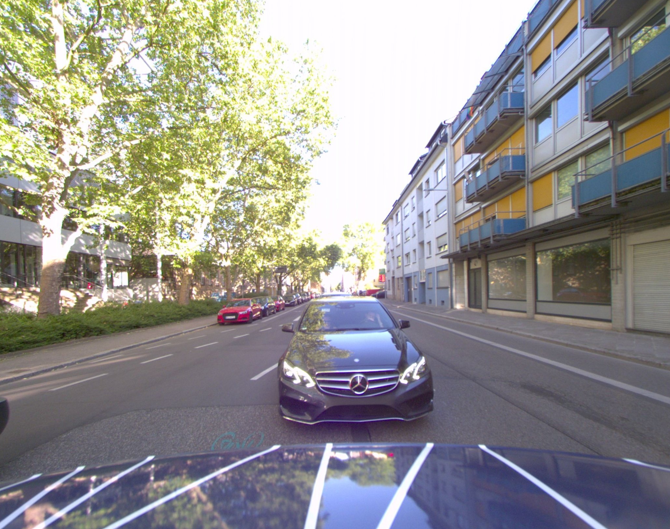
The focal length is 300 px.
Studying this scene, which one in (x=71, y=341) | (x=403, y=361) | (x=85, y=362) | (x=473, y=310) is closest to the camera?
(x=403, y=361)

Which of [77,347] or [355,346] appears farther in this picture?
[77,347]

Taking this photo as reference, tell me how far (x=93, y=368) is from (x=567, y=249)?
1574 cm

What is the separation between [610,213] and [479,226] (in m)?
9.80

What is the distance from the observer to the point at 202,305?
2159 cm

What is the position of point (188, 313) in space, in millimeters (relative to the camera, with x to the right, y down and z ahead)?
(-8785, 3025, 17469)

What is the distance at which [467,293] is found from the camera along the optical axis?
1918 cm

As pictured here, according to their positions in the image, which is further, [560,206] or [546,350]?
[560,206]

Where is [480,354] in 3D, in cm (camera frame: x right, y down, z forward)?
(379, 239, 764)

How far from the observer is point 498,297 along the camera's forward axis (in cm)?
1689

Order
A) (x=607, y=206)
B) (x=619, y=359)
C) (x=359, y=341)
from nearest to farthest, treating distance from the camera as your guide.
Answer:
(x=359, y=341)
(x=619, y=359)
(x=607, y=206)

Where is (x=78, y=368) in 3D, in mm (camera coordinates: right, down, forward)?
(-6704, 2731, 7400)

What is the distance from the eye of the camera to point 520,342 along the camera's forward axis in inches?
366

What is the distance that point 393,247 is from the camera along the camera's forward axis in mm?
44617

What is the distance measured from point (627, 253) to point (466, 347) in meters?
5.48

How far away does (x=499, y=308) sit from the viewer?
15651mm

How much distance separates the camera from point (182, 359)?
790 cm

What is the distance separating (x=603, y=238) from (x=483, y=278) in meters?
7.56

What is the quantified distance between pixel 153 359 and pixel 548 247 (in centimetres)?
1479

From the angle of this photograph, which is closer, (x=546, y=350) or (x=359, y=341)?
(x=359, y=341)

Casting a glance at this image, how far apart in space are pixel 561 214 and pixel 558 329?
14.4 feet

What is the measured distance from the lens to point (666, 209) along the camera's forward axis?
799 centimetres

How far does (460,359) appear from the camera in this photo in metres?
7.08
